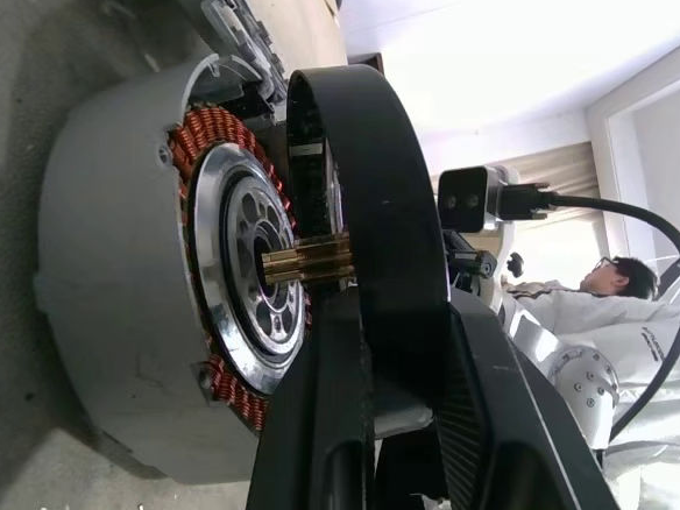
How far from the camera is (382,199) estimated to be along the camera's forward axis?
75mm

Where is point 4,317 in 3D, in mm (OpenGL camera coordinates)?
(-55, -10, -74)

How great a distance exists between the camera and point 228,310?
3.47 inches

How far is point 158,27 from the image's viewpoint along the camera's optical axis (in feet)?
0.43

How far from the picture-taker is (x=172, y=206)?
0.08m

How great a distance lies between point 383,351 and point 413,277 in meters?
0.01

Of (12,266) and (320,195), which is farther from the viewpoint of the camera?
(320,195)

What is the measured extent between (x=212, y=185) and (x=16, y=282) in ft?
0.12

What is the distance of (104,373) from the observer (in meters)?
0.08

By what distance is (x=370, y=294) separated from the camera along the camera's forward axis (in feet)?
0.24

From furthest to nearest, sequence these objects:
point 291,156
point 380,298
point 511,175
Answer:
point 511,175 > point 291,156 > point 380,298

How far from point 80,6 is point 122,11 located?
0.052 ft

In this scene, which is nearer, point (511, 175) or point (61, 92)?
point (61, 92)

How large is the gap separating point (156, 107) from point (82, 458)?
68 mm

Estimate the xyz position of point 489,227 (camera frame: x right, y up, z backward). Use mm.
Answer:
(86, 16, -260)

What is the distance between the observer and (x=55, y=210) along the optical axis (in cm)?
8.1

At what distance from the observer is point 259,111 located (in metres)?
0.14

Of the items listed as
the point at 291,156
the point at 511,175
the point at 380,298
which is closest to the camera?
the point at 380,298

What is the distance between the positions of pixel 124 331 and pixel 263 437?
0.03 meters

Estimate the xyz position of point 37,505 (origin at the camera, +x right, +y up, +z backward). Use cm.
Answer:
(-5.0, -4.2, -7.5)

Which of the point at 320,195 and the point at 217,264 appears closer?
the point at 217,264

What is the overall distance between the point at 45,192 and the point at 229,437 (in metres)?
0.06

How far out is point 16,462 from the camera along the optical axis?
7.3cm
